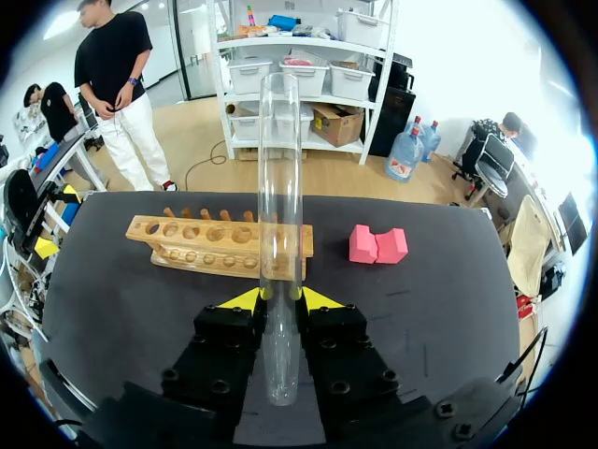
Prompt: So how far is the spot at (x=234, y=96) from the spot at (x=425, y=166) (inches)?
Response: about 76.6 in

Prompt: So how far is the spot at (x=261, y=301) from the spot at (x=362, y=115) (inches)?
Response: about 64.4 in

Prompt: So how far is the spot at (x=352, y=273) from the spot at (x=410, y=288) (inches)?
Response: about 4.1 in

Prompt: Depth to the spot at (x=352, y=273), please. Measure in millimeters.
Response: about 269 mm

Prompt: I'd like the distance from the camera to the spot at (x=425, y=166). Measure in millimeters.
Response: about 1689 mm

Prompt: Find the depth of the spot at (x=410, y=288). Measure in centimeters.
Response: about 25.0 cm

